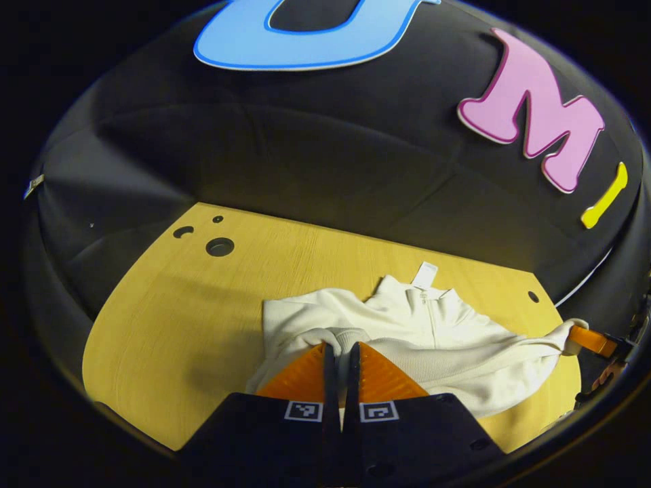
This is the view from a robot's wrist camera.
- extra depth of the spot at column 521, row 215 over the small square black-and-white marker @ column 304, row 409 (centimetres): 25.0
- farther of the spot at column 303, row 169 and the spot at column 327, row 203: spot at column 327, row 203
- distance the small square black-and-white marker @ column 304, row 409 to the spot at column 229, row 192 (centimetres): 44.3
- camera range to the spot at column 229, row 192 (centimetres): 40.9
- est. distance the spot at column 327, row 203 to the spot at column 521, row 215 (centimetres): 40.9
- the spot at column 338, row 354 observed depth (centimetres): 12.2
